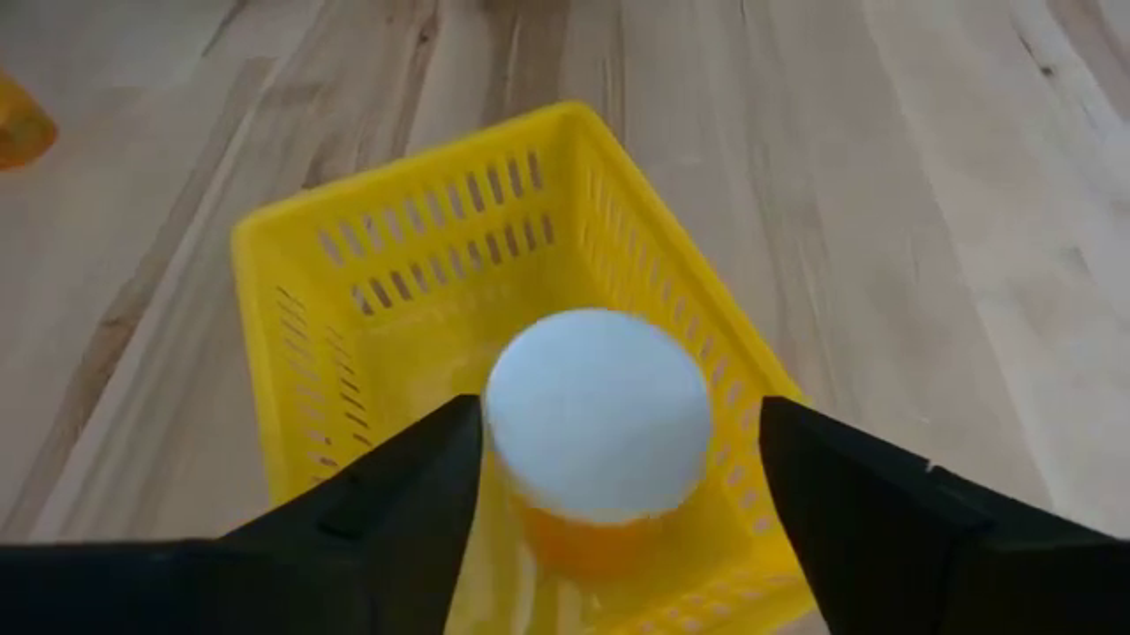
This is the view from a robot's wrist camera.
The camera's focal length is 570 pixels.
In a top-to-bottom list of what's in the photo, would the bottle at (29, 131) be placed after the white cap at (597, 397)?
No.

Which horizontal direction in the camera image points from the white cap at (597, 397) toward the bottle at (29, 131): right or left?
Left.

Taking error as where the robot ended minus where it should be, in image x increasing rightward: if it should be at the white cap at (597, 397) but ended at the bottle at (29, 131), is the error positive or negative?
Negative.

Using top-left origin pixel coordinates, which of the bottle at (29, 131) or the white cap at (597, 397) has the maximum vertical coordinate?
The white cap.

